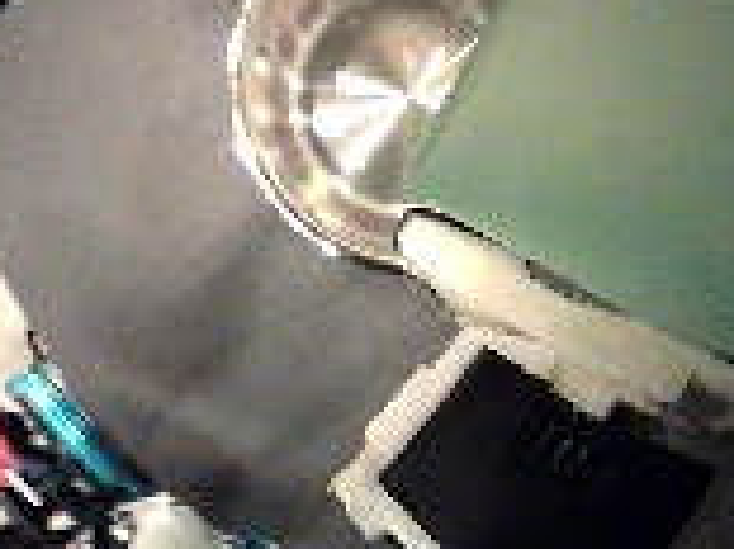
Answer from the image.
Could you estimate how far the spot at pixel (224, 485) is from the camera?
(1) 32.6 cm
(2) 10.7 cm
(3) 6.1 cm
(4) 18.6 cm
1
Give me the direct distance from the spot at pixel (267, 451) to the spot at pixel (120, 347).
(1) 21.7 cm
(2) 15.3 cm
2
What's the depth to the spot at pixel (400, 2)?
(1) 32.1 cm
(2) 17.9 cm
2
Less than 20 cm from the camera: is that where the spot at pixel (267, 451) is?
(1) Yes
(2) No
2
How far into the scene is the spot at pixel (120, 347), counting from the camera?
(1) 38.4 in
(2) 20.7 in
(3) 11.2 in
3
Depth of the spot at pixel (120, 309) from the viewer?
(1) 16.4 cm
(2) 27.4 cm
2
